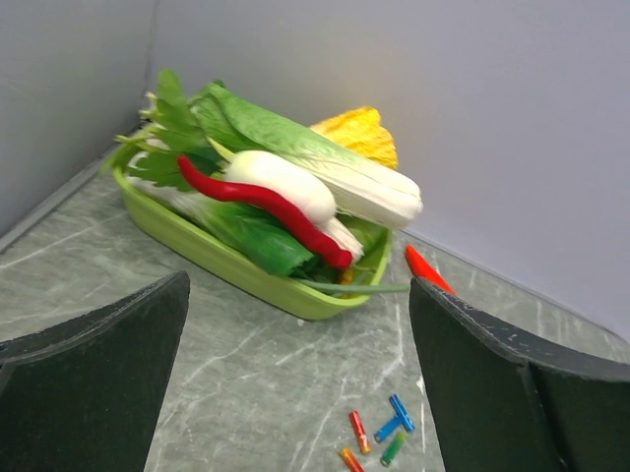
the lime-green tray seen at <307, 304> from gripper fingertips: 31 cm
